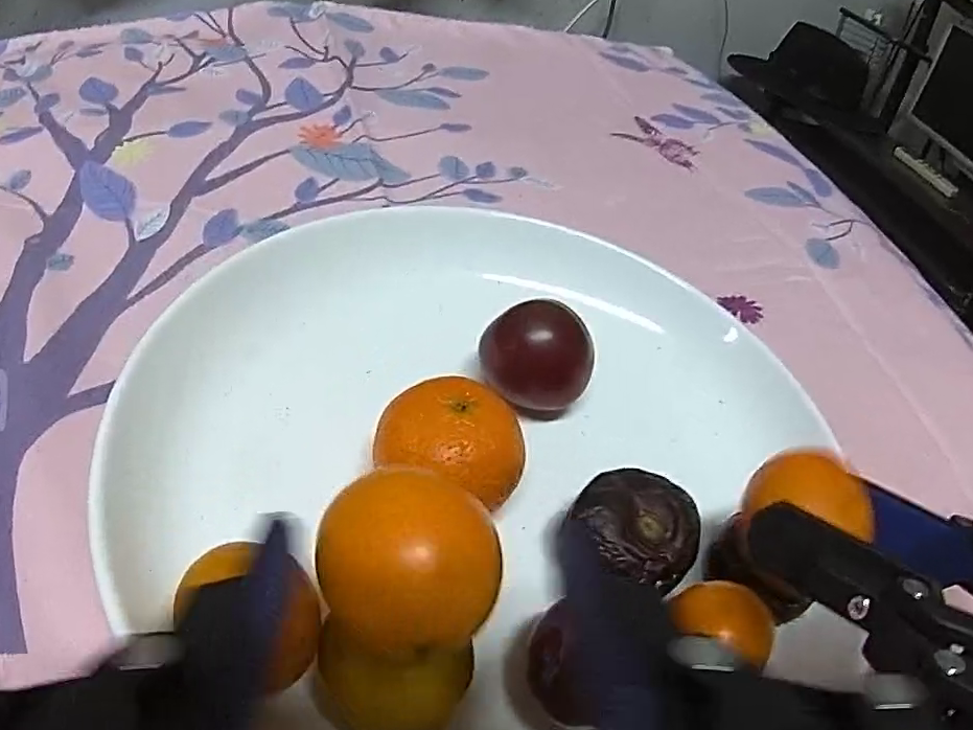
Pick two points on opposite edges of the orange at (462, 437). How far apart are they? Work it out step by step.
Real size ≈ 4.3 cm
Edge pixels: (385, 408), (523, 460)
Size in the image = √((523 - 385)² + (460 - 408)²) = 147 px
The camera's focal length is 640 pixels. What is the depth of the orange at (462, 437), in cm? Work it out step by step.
Distance from the camera = focal length × real size / size in the image = 640 × 4.3 / 147 = 18.7 cm
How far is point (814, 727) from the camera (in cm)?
6.1
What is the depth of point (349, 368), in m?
0.24
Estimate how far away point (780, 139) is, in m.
0.48
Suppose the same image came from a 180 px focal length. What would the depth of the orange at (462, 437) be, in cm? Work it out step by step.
Distance from the camera = focal length × real size / size in the image = 180 × 4.3 / 147 = 5.3 cm
